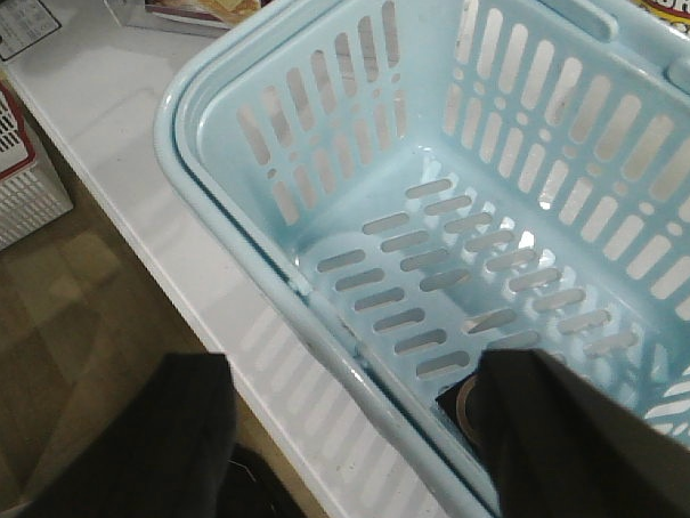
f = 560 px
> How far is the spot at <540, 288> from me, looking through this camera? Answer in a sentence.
In camera coordinates, the spot at <540, 288> has a depth of 41.0 centimeters.
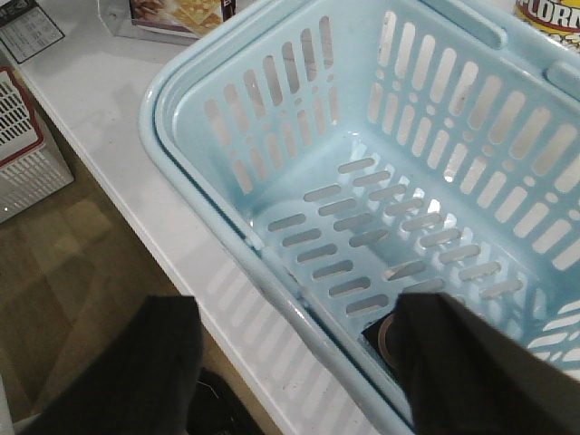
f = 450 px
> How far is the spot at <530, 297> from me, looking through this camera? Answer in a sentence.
In camera coordinates, the spot at <530, 297> has a depth of 38.1 centimeters.
